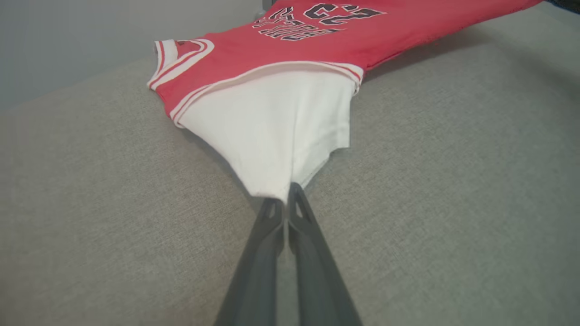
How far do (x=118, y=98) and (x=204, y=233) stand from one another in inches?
6.50

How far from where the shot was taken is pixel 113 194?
0.152 m

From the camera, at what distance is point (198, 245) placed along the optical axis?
13.8cm

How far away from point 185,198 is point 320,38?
0.656 feet

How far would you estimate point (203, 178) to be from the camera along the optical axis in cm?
16.0

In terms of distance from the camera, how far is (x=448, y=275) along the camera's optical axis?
14.0cm

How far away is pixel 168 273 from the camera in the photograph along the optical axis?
12.9 cm

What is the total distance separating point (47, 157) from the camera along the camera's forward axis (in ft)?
0.548

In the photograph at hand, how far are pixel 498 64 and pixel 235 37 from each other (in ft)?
1.038

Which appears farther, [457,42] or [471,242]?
[457,42]

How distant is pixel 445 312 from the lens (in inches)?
5.17

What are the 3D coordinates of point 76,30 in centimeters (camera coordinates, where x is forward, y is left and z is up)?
(35.9, 36.9, 24.8)

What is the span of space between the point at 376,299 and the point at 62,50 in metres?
0.590

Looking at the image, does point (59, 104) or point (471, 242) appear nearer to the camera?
point (471, 242)

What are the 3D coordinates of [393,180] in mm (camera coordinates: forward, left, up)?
(166, -78, -5)

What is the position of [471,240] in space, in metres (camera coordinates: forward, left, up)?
(0.151, -0.126, -0.046)

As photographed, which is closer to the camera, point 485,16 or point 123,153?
point 123,153

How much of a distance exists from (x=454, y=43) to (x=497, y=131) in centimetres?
14.4

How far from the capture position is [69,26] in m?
0.351

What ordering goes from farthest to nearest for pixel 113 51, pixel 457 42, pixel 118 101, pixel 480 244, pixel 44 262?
pixel 113 51 → pixel 457 42 → pixel 118 101 → pixel 480 244 → pixel 44 262

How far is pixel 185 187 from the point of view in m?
0.156

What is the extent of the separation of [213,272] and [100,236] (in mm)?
78

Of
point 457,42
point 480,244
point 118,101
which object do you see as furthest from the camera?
point 457,42
